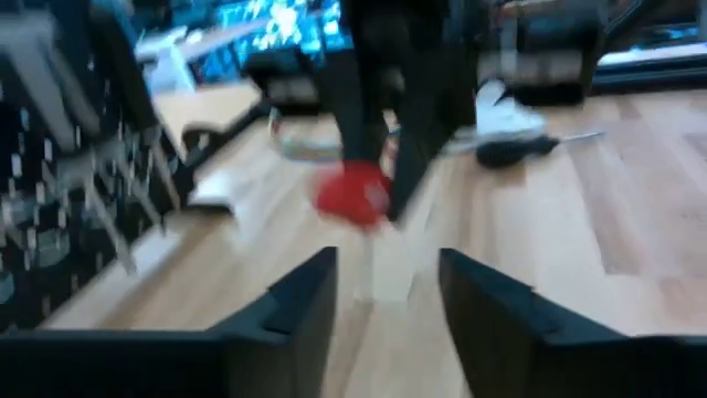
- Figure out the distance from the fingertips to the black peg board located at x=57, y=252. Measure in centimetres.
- about 31.7 centimetres
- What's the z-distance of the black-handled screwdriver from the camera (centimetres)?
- about 37.9 centimetres
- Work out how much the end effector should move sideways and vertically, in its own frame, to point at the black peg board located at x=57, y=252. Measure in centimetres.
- 25.8 centimetres left and 8.4 centimetres down
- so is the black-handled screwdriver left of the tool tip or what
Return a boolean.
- false
